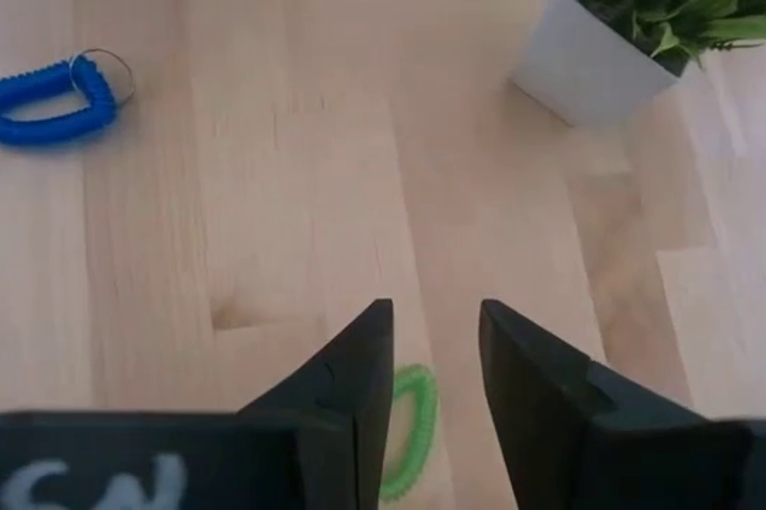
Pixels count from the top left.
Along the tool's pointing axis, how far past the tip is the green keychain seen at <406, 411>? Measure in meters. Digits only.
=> 0.073
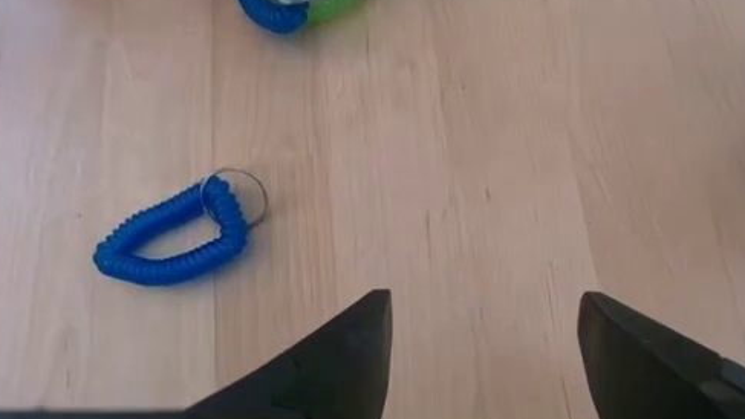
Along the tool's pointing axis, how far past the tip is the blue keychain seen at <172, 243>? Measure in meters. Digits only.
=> 0.080
